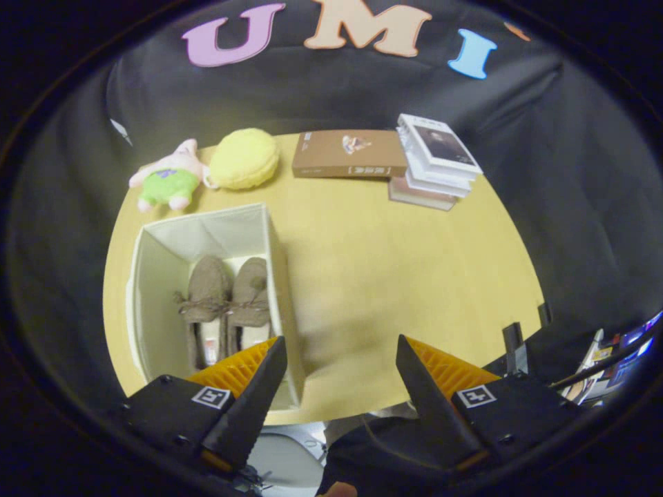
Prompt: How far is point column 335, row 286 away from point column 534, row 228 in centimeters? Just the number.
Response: 105.9

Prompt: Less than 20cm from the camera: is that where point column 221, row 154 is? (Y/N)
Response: N

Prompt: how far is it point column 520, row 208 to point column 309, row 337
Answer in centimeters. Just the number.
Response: 117.7

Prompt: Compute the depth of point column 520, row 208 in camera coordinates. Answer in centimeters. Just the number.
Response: 83.6

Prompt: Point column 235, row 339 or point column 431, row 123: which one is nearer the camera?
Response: point column 235, row 339

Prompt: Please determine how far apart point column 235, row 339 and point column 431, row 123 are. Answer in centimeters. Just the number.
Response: 79.6

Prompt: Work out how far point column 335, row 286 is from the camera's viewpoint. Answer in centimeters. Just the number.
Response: 40.1

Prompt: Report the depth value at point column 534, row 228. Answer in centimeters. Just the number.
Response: 76.4

